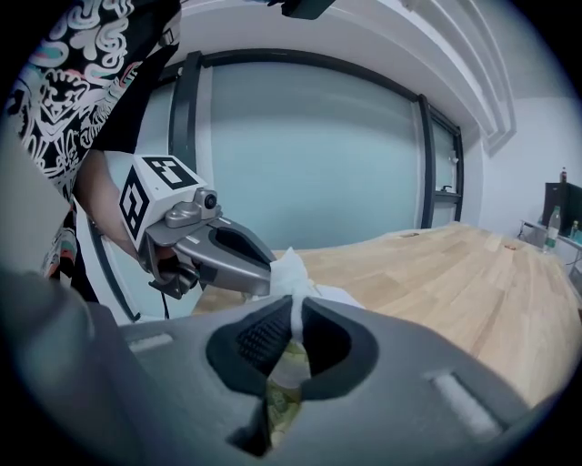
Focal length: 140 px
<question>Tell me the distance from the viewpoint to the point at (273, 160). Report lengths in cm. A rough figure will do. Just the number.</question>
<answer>69</answer>
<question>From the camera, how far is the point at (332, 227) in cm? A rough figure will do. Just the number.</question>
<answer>85</answer>
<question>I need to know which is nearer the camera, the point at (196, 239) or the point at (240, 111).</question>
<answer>point at (196, 239)</answer>
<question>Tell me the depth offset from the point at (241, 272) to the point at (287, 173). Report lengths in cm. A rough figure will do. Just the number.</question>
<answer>60</answer>
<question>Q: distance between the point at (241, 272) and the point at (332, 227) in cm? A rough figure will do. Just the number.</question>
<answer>79</answer>
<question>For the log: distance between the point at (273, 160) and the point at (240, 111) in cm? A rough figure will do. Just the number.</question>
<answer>34</answer>
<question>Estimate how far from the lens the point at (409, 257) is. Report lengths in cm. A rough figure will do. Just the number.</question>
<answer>32</answer>
